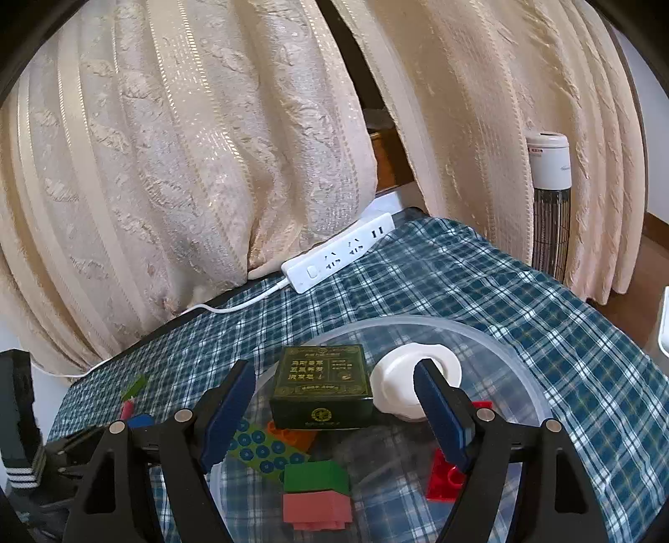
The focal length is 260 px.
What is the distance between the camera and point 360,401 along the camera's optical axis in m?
0.148

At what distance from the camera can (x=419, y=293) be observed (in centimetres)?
27.1

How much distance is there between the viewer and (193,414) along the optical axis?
70mm

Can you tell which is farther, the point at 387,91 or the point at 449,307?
the point at 387,91

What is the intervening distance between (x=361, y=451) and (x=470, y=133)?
1.485ft

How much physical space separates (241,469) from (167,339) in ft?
1.208

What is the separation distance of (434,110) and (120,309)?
760 millimetres

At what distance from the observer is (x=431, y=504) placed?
10.8cm

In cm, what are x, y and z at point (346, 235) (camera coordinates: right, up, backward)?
(1.5, 8.5, -36.9)

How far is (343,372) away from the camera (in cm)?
17.2

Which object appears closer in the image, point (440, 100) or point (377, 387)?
point (377, 387)

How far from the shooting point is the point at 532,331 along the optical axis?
6.65 inches

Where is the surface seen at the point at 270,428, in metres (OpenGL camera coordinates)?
(-0.049, -0.101, -0.169)

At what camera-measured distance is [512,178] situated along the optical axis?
31.2 centimetres

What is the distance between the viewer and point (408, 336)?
0.198 metres

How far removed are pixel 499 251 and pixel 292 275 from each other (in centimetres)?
27.7

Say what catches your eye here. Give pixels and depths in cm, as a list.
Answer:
- loose green brick [134,386]: 31.5 cm
- dark green box [322,386]: 16.0 cm
- white lid [402,378]: 17.1 cm

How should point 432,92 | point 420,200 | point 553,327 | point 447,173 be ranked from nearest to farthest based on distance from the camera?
point 553,327 → point 432,92 → point 447,173 → point 420,200
